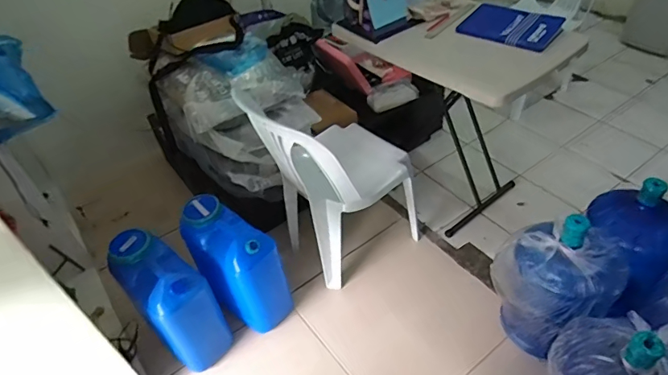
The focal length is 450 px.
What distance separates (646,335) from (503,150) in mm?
1243

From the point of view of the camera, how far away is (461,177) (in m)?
1.790

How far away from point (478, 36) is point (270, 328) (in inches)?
43.45

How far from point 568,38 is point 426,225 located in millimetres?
768

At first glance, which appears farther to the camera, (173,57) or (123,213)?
(123,213)

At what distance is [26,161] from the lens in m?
1.887

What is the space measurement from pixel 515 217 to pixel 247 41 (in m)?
1.154

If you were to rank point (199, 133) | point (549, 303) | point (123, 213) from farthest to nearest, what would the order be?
point (123, 213)
point (199, 133)
point (549, 303)

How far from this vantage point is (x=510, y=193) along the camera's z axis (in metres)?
1.716

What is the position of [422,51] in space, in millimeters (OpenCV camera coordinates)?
(265, -407, 1348)

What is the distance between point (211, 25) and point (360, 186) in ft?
2.385

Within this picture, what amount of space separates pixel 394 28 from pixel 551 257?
2.714 ft

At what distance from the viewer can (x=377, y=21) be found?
4.566 ft

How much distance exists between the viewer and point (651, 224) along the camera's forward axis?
3.912ft

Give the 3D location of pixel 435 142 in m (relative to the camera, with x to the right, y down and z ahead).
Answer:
(0.436, -0.193, 1.950)

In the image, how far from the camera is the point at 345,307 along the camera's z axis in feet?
4.895

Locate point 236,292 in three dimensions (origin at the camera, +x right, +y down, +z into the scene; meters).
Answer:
(-0.286, 0.307, 1.324)

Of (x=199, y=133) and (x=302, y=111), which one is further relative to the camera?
(x=302, y=111)

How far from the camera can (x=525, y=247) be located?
1.164 m

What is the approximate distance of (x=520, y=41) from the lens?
4.185 feet

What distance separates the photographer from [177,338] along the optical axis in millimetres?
1244

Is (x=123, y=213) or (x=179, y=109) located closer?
(x=179, y=109)

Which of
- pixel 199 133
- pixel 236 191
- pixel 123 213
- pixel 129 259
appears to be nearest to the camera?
pixel 129 259
